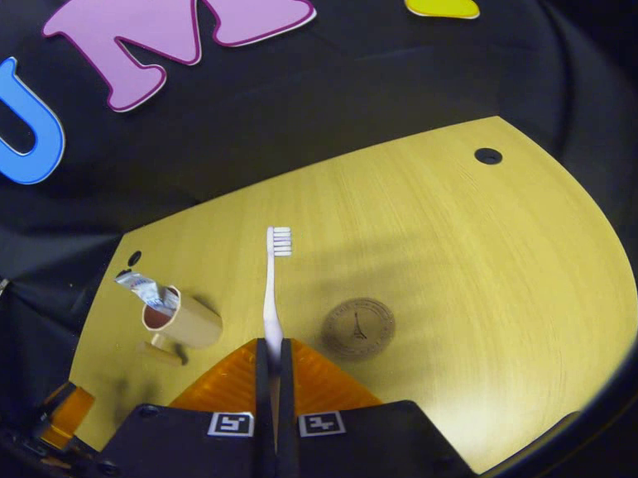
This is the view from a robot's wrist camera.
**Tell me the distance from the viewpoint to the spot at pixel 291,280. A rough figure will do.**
0.40 m

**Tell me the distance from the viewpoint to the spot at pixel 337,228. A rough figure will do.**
0.44 m

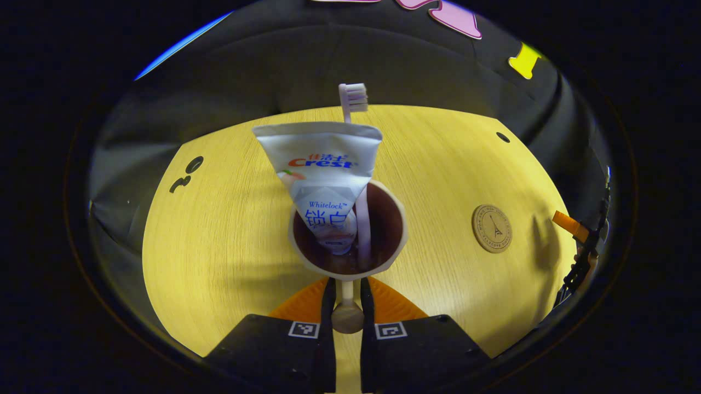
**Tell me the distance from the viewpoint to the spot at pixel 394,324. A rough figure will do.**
0.06 m

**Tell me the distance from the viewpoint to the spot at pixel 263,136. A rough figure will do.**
0.07 m

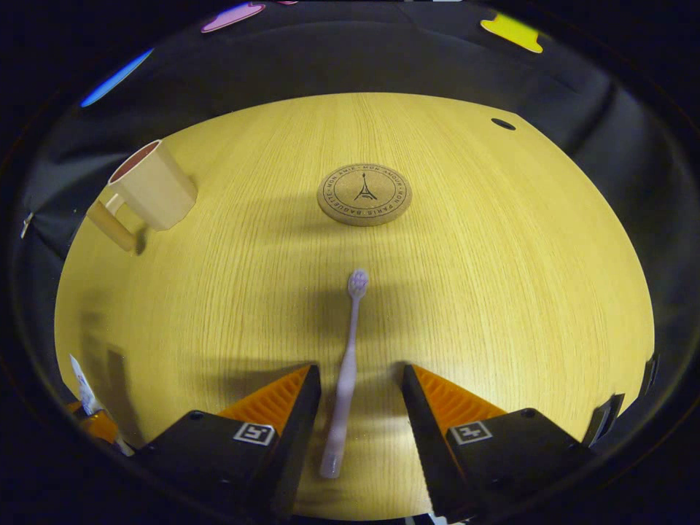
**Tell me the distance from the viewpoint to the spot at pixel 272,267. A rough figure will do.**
0.19 m

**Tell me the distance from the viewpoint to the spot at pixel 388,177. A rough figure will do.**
0.24 m

